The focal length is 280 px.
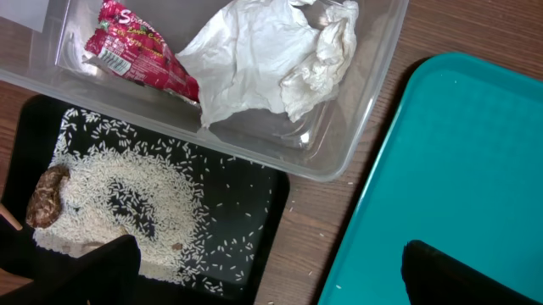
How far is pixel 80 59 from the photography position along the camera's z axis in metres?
0.292

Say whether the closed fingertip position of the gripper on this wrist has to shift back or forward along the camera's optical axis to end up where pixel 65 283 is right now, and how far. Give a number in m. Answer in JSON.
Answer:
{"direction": "back", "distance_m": 0.033}

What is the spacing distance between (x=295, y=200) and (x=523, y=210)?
259 millimetres

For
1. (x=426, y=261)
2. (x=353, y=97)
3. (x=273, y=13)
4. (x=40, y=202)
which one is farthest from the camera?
(x=40, y=202)

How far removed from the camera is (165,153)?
0.303 m

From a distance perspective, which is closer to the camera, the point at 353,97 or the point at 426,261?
the point at 426,261

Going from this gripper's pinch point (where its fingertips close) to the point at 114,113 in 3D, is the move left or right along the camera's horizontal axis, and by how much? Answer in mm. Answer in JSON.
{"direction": "left", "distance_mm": 114}

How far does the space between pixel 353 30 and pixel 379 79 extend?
0.254ft

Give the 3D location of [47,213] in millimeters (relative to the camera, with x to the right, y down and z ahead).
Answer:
(-242, 66, 294)

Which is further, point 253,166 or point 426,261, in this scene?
point 253,166

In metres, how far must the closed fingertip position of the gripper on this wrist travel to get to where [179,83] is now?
0.201

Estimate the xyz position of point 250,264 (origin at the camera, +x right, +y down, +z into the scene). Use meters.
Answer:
(-0.025, 0.128, 0.317)

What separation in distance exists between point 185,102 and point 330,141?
15.2 centimetres

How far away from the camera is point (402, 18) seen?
0.189m

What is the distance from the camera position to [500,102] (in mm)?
298

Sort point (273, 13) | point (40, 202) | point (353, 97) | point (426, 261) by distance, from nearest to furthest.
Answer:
point (426, 261), point (353, 97), point (273, 13), point (40, 202)

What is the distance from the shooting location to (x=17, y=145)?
300mm

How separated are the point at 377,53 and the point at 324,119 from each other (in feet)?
0.355

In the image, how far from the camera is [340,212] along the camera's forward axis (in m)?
0.313

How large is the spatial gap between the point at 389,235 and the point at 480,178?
0.391 ft

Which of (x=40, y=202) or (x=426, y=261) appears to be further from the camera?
(x=40, y=202)

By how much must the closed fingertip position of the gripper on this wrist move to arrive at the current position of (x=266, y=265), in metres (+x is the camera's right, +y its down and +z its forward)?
(-0.006, 0.097, 0.225)

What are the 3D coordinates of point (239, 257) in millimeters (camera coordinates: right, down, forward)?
(-38, 120, 316)

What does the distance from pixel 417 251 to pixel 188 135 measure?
167mm

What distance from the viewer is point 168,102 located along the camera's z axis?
27.0 cm

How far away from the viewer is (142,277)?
318mm

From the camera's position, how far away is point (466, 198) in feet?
1.012
